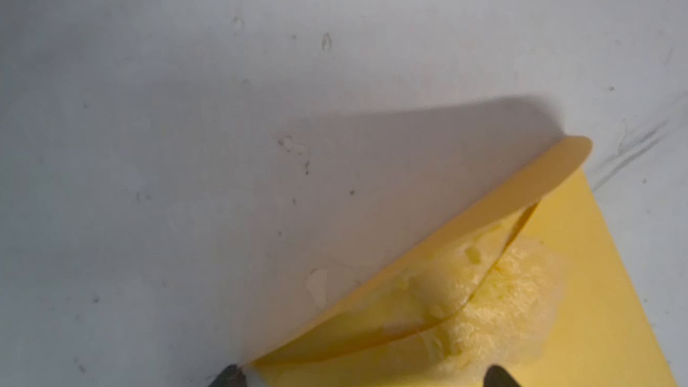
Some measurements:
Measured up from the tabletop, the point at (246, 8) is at 0.000 m.
